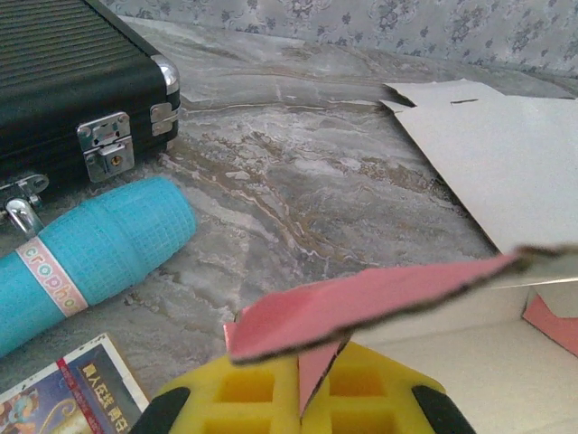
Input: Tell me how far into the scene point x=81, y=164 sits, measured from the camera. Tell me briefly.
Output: Point x=81, y=164 is at a depth of 183 mm.
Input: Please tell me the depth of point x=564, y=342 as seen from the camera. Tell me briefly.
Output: The camera is separated from point x=564, y=342 by 218 mm.
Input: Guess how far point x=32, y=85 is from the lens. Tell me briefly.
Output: From the viewpoint of this photo, point x=32, y=85 is 157 mm away.
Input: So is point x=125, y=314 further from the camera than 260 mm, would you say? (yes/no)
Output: no
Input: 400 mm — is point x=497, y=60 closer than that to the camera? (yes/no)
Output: no
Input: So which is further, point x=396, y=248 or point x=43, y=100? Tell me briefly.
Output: Ranking point x=396, y=248 and point x=43, y=100 by depth, the farther comes out as point x=396, y=248.
